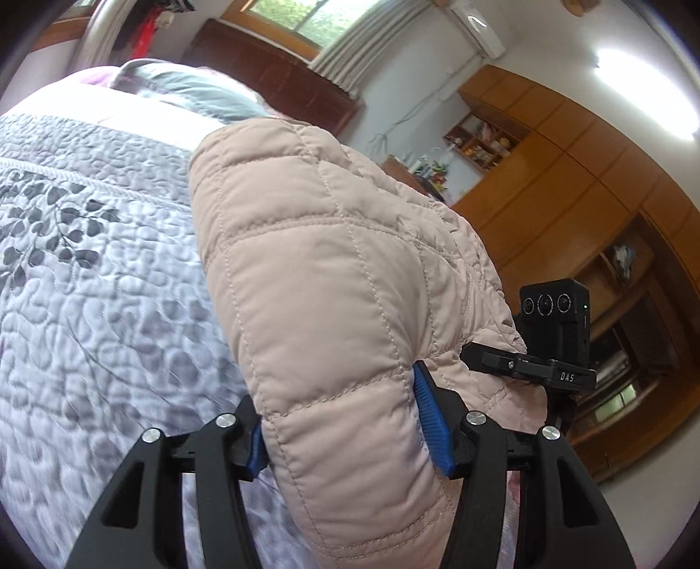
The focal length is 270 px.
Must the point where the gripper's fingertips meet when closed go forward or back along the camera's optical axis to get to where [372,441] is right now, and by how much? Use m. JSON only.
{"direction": "back", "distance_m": 0.047}

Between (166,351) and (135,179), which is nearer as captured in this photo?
(166,351)

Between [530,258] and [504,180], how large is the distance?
0.69m

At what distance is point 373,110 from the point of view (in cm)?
231.8

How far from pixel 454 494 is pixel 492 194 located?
2.24m

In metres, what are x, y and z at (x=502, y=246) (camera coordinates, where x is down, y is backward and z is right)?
(-0.374, -1.720, 1.116)

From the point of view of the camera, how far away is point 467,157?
2.48 metres

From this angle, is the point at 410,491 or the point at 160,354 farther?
the point at 160,354

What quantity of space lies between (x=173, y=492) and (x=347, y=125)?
2983 millimetres

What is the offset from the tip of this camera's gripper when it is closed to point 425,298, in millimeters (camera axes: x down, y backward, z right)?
(-34, -6, 39)

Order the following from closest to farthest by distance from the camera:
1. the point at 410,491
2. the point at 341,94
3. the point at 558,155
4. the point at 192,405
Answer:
the point at 410,491 < the point at 192,405 < the point at 558,155 < the point at 341,94

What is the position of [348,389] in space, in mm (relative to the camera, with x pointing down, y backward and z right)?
(32, -90, -1)

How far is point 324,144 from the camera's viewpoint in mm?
149

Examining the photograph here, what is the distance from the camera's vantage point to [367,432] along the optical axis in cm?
8.5

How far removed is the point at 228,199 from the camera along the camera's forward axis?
0.11 metres

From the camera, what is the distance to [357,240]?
11.8 cm

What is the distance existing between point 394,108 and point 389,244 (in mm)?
3020

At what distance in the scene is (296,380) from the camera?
0.284ft

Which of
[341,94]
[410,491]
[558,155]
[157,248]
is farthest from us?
[341,94]

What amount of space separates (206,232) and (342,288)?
69mm

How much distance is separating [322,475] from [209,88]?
94.6 centimetres

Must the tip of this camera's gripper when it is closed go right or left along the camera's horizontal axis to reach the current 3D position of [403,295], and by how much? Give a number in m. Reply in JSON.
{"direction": "right", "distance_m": 0.025}

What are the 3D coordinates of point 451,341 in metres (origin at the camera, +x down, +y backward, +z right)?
(0.024, -0.141, 0.057)

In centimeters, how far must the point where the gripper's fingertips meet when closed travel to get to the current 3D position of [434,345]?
4.5

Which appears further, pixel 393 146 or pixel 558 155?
pixel 393 146

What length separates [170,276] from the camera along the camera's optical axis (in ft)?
0.64

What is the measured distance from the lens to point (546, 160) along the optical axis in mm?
1439
